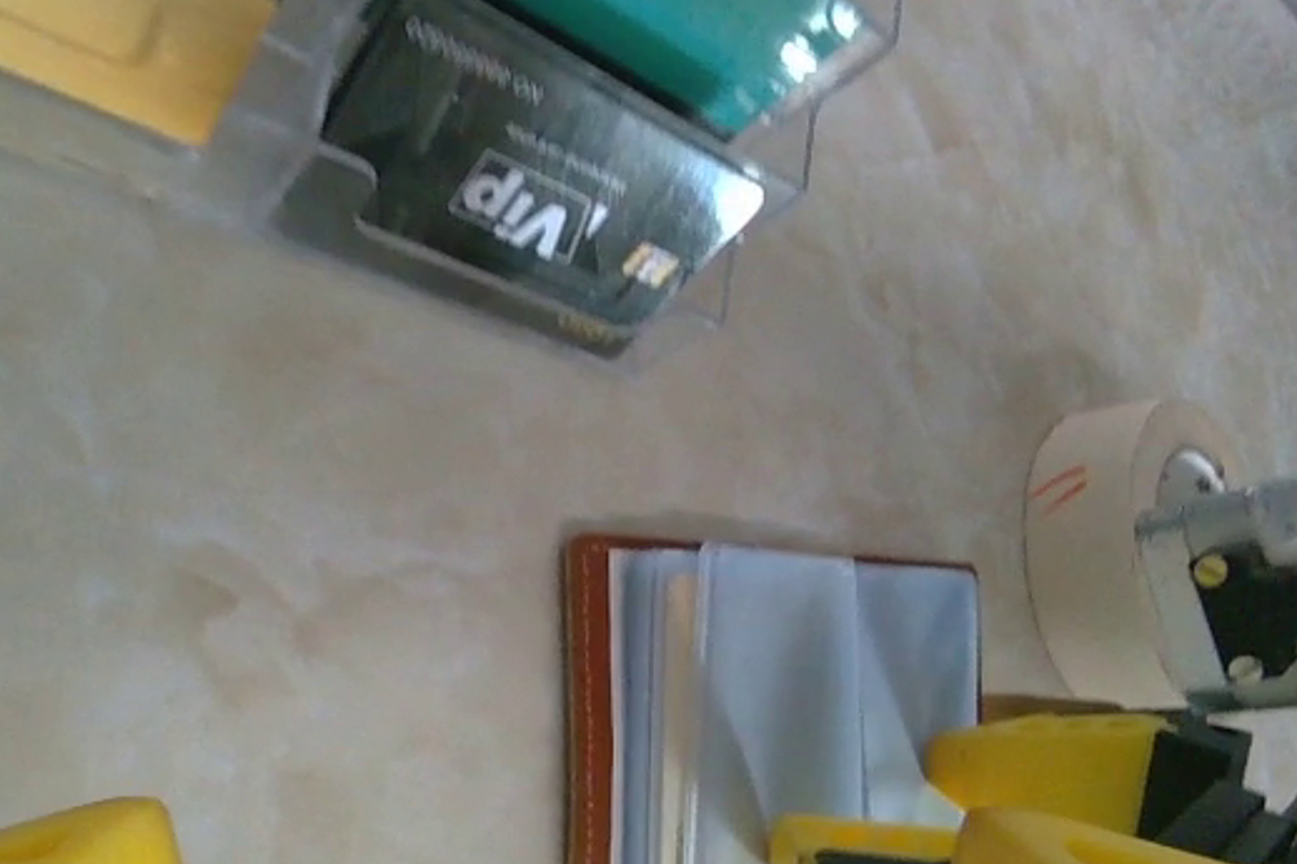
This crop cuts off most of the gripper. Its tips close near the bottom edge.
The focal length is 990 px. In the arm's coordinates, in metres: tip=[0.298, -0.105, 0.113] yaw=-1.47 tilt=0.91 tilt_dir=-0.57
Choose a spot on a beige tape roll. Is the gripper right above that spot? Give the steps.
Beige tape roll: at (1100, 467)
Where the gripper would land: (204, 783)
Gap right in the picture ≈ 0.285 m
Gap up in the picture ≈ 0.095 m
Picture right, in the arm's axes = (cos(yaw), sin(yaw)) = (cos(-1.47), sin(-1.47)) = (0.101, -0.995)
Picture up, in the arm's axes = (-sin(yaw), cos(yaw)) = (0.995, 0.101)
Move = gap right * picture right + gap up * picture up = 0.285 * (0.101, -0.995) + 0.095 * (0.995, 0.101) = (0.123, -0.274) m
Goal = tip + move = (0.298, -0.105) + (0.123, -0.274) = (0.421, -0.379) m
Distance to move = sqrt(0.123^2 + (-0.274)^2) = 0.300 m
Lined up (within 0.02 m)? 0.300 >= 0.02, so no
